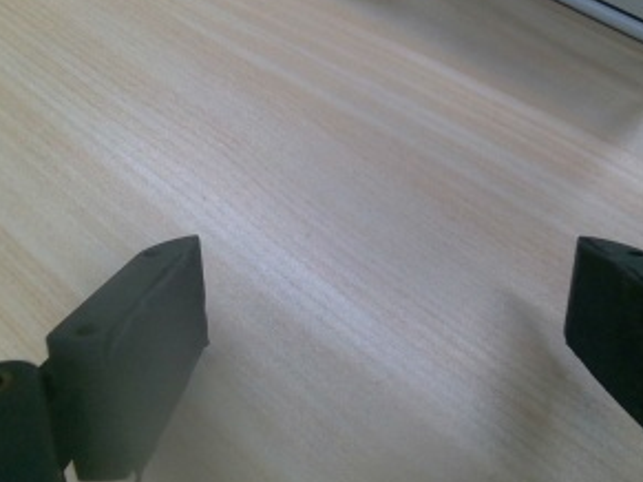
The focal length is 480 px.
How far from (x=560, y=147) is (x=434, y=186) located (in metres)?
0.040

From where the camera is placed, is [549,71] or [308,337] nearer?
[308,337]

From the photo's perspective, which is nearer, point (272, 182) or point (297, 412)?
point (297, 412)

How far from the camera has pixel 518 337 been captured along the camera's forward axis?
4.32 inches

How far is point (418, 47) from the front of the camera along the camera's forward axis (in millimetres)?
151

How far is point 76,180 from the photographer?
0.130 metres

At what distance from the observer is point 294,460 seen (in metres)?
0.099

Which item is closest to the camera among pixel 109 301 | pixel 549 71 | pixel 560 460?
pixel 109 301

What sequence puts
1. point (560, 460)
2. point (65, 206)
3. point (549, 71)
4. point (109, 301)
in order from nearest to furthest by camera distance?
point (109, 301) < point (560, 460) < point (65, 206) < point (549, 71)

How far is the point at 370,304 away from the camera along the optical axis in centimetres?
11.4

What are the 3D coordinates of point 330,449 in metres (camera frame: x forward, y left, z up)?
(0.100, -0.002, -0.043)

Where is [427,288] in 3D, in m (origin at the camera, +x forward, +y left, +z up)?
(0.115, -0.026, -0.011)

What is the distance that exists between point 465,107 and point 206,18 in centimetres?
8.9

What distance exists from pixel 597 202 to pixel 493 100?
42mm

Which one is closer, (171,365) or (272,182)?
(171,365)

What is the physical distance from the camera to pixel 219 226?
12.3 cm

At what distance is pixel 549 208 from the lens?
0.409 feet

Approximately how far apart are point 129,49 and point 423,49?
9.2 cm

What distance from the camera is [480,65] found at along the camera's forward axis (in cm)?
14.8

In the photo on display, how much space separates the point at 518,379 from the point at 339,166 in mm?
69

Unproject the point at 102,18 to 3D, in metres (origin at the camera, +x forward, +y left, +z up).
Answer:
(0.157, 0.071, 0.072)

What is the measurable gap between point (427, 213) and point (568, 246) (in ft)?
0.121

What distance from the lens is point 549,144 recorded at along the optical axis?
0.134 meters
